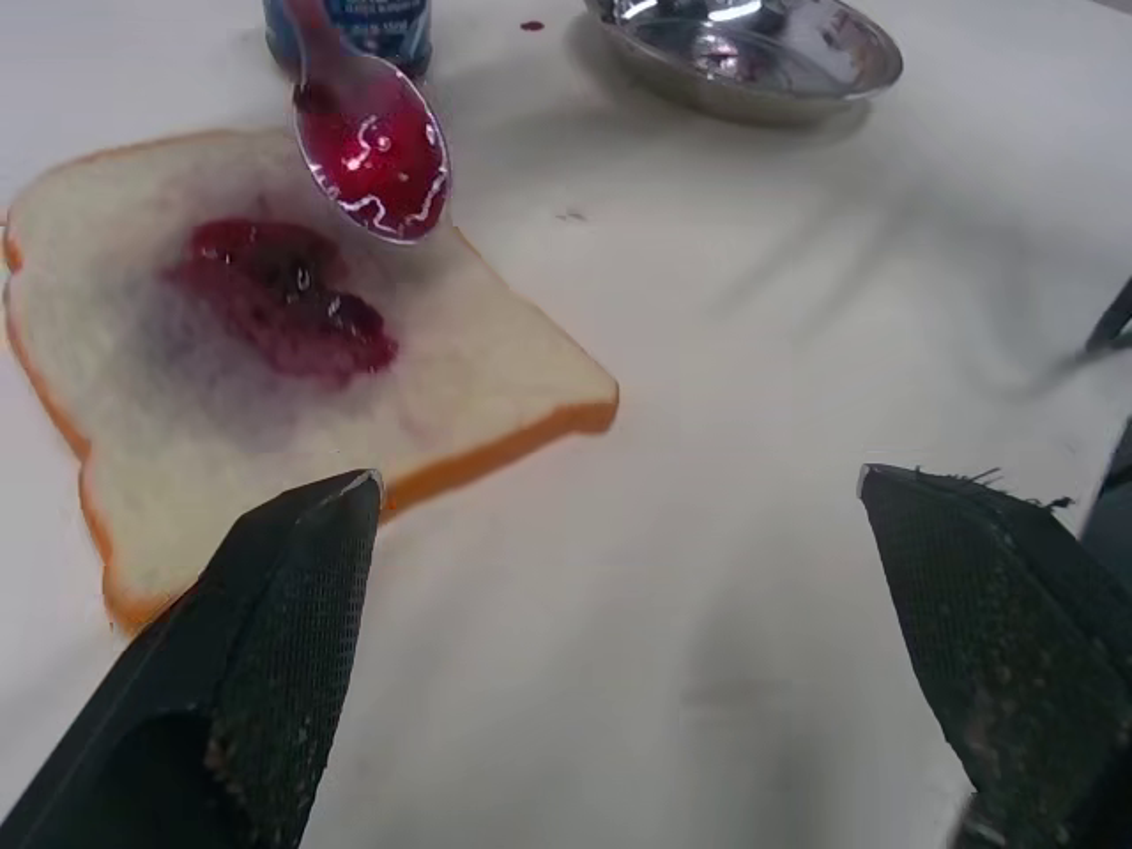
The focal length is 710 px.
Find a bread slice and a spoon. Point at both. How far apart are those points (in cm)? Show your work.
Bread slice: at (266, 356), depth ≈ 15.2 cm
Spoon: at (370, 144), depth ≈ 14.6 cm
Offset across the image ≈ 5.0 cm
Depth offset = 15.2 − 14.6 = 0.6 cm
Distance = √(offset across the image² + depth offset²) = √(5.0² + 0.6²) = 5.0 cm
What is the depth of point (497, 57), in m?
0.294
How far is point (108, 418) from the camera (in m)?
0.136
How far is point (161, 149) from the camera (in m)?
0.193
